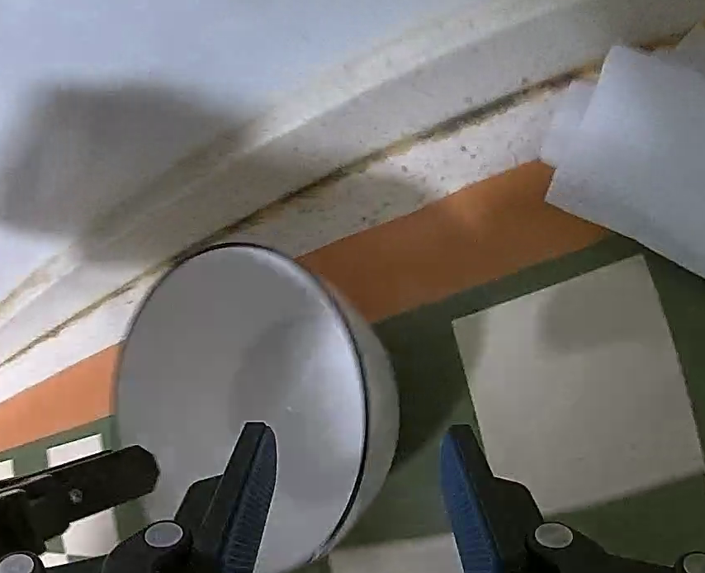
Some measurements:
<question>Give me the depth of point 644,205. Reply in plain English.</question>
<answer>About 138 mm from the camera.</answer>
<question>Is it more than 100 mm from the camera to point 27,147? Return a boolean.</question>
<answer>true</answer>
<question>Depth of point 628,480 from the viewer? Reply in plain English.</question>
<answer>Its depth is about 141 mm.</answer>
